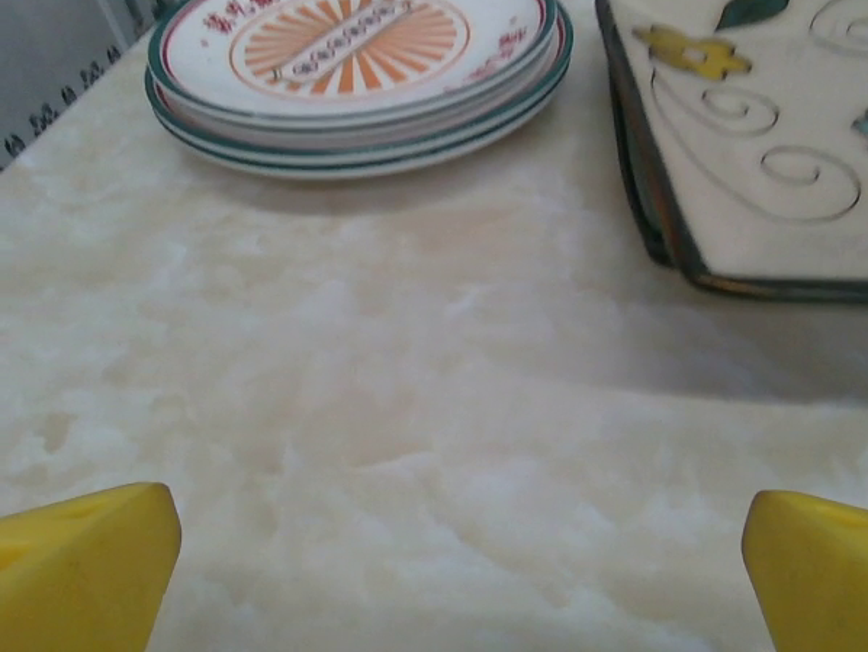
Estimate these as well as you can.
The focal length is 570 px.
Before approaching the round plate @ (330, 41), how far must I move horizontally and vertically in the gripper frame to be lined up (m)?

0.061 metres to the left, 0.067 metres up

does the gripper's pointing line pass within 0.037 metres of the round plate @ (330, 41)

No

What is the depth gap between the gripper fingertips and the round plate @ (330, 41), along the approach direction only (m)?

0.226 metres

